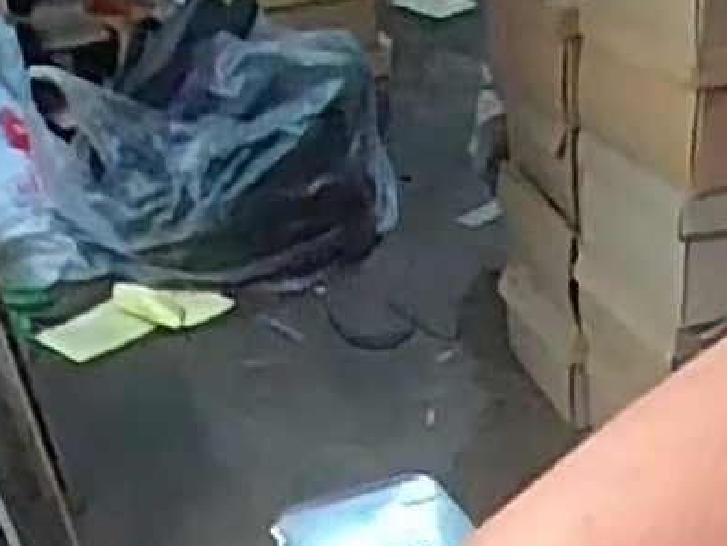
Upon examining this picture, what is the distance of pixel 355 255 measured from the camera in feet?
5.356

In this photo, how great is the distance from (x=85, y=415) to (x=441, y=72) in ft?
3.306

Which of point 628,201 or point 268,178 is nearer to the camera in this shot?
point 628,201

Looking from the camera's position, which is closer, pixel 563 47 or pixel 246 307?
pixel 563 47

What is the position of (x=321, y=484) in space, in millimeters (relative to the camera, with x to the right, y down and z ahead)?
(-37, 190, 1312)

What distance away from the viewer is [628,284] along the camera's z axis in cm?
118.1

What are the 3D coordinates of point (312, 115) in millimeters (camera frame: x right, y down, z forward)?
(-55, -170, 1591)

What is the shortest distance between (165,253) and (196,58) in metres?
0.210

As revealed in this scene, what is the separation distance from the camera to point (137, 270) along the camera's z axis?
1578mm

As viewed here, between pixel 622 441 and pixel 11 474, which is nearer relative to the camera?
pixel 622 441

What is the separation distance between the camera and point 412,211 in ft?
5.752

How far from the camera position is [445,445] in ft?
4.411

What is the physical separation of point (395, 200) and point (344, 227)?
0.332 feet

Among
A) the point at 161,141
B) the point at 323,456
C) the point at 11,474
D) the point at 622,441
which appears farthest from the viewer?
the point at 161,141

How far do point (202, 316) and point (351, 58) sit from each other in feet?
1.109

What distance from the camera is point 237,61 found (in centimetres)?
157.9

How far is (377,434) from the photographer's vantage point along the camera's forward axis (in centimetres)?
135.3

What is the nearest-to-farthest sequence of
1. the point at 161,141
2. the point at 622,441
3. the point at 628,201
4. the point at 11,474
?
the point at 622,441 → the point at 11,474 → the point at 628,201 → the point at 161,141

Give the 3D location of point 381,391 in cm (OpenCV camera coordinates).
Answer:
(1.7, 11.4, 141.1)

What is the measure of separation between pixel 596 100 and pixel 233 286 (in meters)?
0.558

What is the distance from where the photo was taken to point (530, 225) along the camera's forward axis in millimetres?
1318

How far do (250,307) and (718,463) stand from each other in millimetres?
1298

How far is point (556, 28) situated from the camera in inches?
46.05
